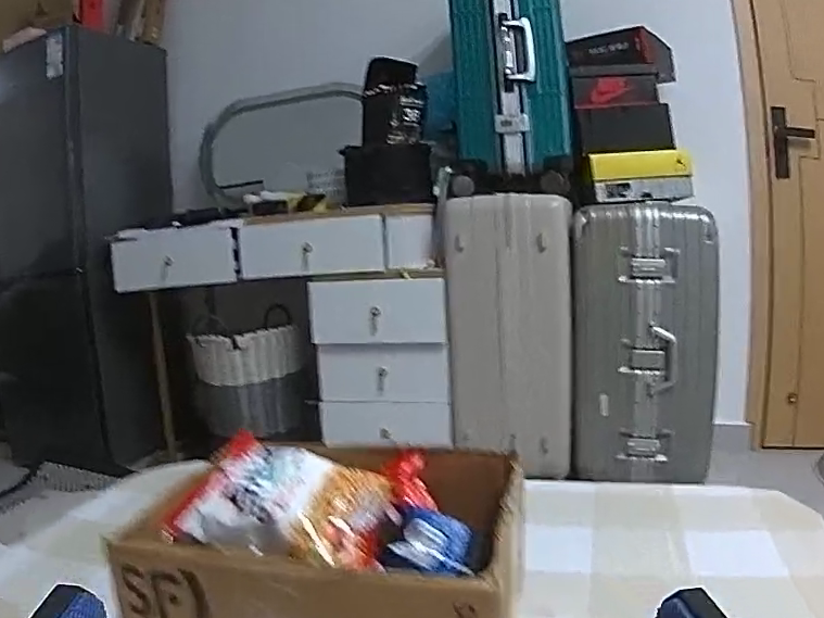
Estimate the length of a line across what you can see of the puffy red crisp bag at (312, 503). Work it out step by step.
Actual span ≈ 11.3 cm
Opposite edges: (198, 484), (388, 516)
Span in the image = √((388 - 198)² + (516 - 484)²) = 193 px
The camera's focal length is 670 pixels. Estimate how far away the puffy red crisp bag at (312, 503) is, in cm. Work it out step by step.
Depth = focal length × actual span / span in the image = 670 × 11.3 / 193 = 39.2 cm
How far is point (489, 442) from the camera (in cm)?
194.1
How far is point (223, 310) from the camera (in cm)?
224.6
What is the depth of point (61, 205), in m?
1.966
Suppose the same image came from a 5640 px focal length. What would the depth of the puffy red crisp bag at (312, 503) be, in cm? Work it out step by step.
Depth = focal length × actual span / span in the image = 5640 × 11.3 / 193 = 330.2 cm
